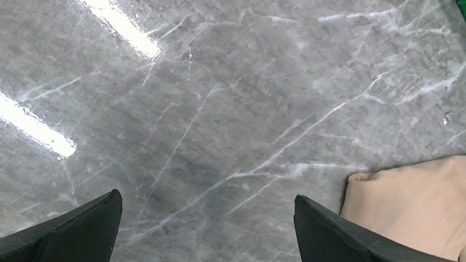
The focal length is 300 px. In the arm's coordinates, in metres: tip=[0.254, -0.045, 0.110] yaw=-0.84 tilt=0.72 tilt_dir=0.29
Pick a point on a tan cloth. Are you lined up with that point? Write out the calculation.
Tan cloth: pixel (412, 204)
Spot straight below the gripper: (167, 157)
Gap right in the picture ≈ 0.280 m
Gap up in the picture ≈ -0.073 m
Picture right, in the arm's axes = (cos(yaw), sin(yaw)) = (cos(-0.84), sin(-0.84)) = (0.667, -0.745)
Picture up, in the arm's axes = (-sin(yaw), cos(yaw)) = (0.745, 0.667)
Move = gap right × picture right + gap up × picture up = 0.280 × (0.667, -0.745) + (-0.073) × (0.745, 0.667) = (0.132, -0.257) m
Target = tip + move = (0.254, -0.045) + (0.132, -0.257) = (0.386, -0.302) m
Length of the move = √(0.132² + (-0.257)²) = 0.289 m
Lined up (within 0.02 m)? 0.289 ≥ 0.02, so no
